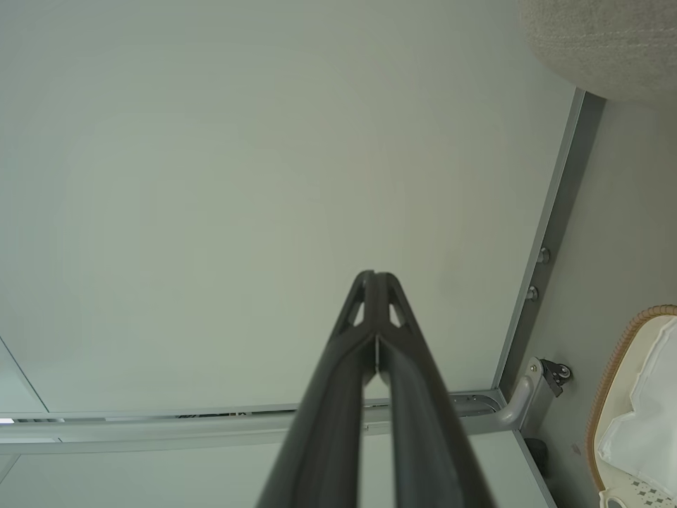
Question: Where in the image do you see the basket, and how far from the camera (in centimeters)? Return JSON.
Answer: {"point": [620, 367], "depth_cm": 39}

